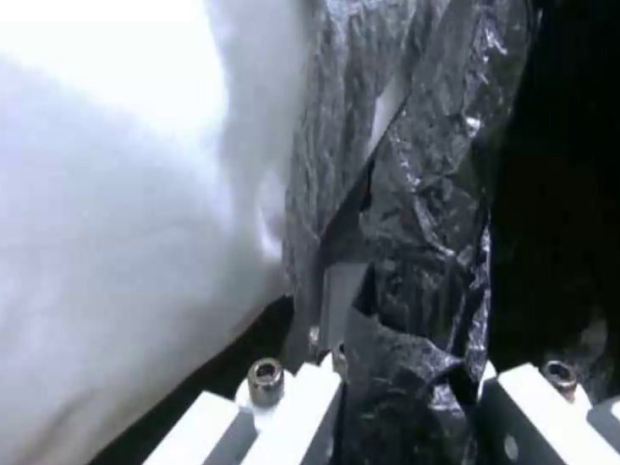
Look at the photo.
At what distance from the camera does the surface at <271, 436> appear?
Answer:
3.3 inches
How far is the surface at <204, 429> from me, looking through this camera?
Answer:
3.4 inches
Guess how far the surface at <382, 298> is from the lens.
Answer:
3.9 inches
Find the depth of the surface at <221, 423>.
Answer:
3.4 inches
